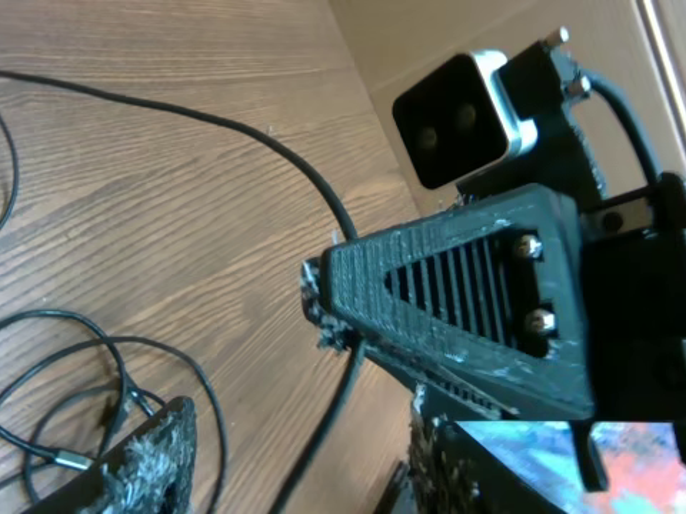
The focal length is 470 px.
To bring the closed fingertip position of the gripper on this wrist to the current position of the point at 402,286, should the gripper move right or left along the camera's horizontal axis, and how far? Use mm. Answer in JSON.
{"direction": "right", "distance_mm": 22}

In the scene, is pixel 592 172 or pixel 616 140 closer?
pixel 592 172

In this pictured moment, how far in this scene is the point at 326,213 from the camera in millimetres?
680

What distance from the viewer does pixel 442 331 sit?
11.4cm

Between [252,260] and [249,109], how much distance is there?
211mm

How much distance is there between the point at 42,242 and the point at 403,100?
0.315 metres

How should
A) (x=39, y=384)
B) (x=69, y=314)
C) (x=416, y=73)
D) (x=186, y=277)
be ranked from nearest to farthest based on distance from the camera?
(x=39, y=384)
(x=69, y=314)
(x=186, y=277)
(x=416, y=73)

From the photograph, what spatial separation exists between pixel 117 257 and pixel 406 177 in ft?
2.130

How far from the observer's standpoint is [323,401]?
0.570m

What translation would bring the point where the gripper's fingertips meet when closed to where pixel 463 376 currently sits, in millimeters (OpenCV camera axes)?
(37, -5, 21)

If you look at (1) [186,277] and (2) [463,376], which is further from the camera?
(1) [186,277]

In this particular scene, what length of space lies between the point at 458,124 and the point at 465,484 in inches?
5.35

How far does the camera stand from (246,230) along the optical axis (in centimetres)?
53.8

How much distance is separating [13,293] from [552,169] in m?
0.358

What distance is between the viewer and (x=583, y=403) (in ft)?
0.402

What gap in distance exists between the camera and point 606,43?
73.3 cm

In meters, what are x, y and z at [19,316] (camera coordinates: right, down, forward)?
(-0.238, 0.044, 0.323)

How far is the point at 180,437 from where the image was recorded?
80 mm

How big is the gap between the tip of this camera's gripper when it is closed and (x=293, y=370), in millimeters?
461

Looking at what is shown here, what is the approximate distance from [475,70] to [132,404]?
1.179 ft

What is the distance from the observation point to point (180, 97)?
1.673 ft

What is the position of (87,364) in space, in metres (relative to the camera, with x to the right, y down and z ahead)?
(-0.203, 0.086, 0.355)

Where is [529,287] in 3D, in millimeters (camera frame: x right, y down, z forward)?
(51, 8, 131)

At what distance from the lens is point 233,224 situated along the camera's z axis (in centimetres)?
52.5

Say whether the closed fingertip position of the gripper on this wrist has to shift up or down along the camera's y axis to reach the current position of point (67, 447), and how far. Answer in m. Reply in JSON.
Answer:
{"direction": "down", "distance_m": 0.108}

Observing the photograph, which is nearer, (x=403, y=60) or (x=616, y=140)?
(x=616, y=140)

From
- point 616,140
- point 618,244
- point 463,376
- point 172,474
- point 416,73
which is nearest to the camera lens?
point 172,474
